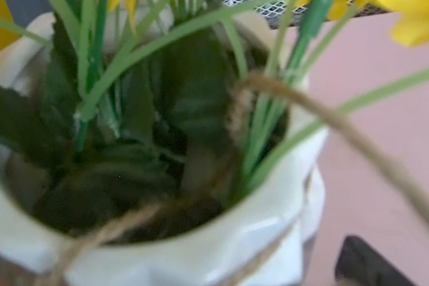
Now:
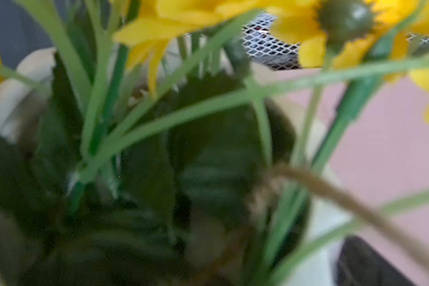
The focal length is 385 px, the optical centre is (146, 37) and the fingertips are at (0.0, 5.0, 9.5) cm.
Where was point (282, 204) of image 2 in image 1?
[256, 119]
